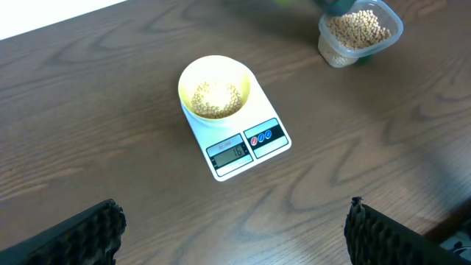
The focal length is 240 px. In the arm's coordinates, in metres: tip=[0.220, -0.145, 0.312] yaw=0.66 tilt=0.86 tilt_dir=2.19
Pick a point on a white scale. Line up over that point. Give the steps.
White scale: pixel (241, 139)
Where the gripper would land: (226, 229)
Offset right in the image ≈ 0.021 m
Offset up in the image ≈ 0.148 m
Image right, in the arm's axes = (cos(yaw), sin(yaw)) = (cos(0.66), sin(0.66)) = (0.790, 0.613)
Image up, in the arm's axes = (-sin(yaw), cos(yaw)) = (-0.613, 0.790)
Move = offset right · image right + offset up · image up = 0.021 · (0.790, 0.613) + 0.148 · (-0.613, 0.790) = (-0.074, 0.130) m
Target = tip + move = (0.220, -0.145) + (-0.074, 0.130) = (0.146, -0.015) m
Length of the move = √((-0.074)² + 0.130²) = 0.150 m
Lined up before moving (within 0.02 m)? 0.150 ≥ 0.02, so no
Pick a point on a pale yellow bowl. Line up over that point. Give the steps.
Pale yellow bowl: pixel (215, 68)
Where the gripper would land: (226, 229)
Offset right in the image ≈ -0.028 m
Offset up in the image ≈ 0.262 m
Image right, in the arm's axes = (cos(yaw), sin(yaw)) = (cos(0.66), sin(0.66)) = (0.790, 0.613)
Image up, in the arm's axes = (-sin(yaw), cos(yaw)) = (-0.613, 0.790)
Move = offset right · image right + offset up · image up = -0.028 · (0.790, 0.613) + 0.262 · (-0.613, 0.790) = (-0.183, 0.190) m
Target = tip + move = (0.220, -0.145) + (-0.183, 0.190) = (0.037, 0.045) m
Length of the move = √((-0.183)² + 0.190²) = 0.264 m
Lined up before moving (within 0.02 m)? 0.264 ≥ 0.02, so no
